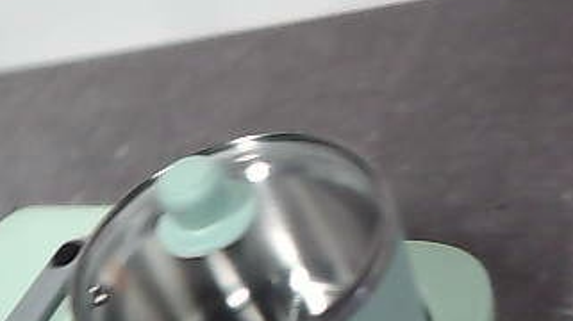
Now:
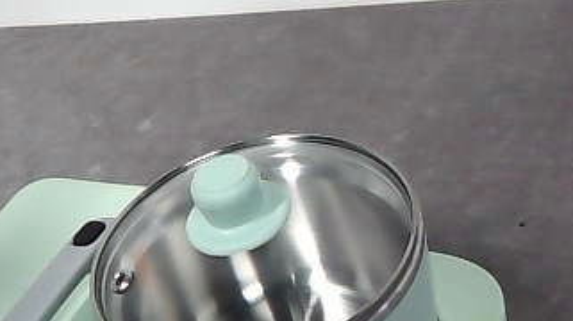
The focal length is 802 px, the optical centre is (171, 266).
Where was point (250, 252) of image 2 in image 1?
[224, 251]
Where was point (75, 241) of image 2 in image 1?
[55, 262]
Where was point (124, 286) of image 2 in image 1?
[102, 298]
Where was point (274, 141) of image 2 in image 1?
[239, 144]
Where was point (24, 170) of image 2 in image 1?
[7, 206]
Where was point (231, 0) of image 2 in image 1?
[198, 23]
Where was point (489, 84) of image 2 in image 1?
[458, 76]
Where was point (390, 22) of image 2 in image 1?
[355, 27]
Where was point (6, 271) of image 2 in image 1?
out of view
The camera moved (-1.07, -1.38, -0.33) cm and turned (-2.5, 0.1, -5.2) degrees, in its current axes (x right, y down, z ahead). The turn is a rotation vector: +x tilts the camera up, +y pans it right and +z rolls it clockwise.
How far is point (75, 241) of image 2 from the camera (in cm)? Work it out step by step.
Same point in image 1: (55, 262)
Lens distortion: small
Without the rotation = (55, 262) rotated by (2.5, -0.1, 5.2) degrees = (56, 216)
Disparity in y = 216 − 241 = -25 px
Pixels from centre = 216 − 266 = -50 px
Depth = (focal length × move down − pixels from centre × move ahead) / disparity = (802 × (-1.38) − (-50) × (-0.33)) / (-25) = (-1106.76 − 16.5) / (-25) = -1123.26 / (-25) = 44.9 cm
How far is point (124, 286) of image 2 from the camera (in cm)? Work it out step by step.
Same point in image 1: (102, 298)
Lens distortion: small
Without the rotation = (102, 298) rotated by (2.5, -0.1, 5.2) degrees = (100, 257)
Disparity in y = 257 − 286 = -29 px
Pixels from centre = 257 − 266 = -9 px
Depth = (focal length × move down − pixels from centre × move ahead) / disparity = (802 × (-1.38) − (-9) × (-0.33)) / (-29) = (-1106.76 − 2.97) / (-29) = -1109.73 / (-29) = 38.3 cm
